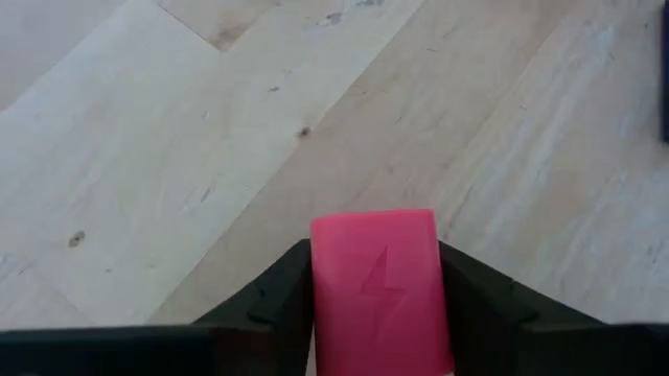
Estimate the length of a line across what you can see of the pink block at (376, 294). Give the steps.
True span ≈ 3.0 cm
Edges: (314, 297), (443, 291)
Span in pixels = √((443 - 314)² + (297 - 291)²) = 129 px
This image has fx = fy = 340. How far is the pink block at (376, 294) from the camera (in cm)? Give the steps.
Depth = focal length · true span / span in pixels = 340 · 3.0 / 129 = 7.9 cm
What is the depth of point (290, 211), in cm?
11.2
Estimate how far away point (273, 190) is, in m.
0.113
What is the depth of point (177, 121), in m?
0.118
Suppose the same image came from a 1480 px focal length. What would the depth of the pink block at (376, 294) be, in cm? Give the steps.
Depth = focal length · true span / span in pixels = 1480 · 3.0 / 129 = 34.4 cm
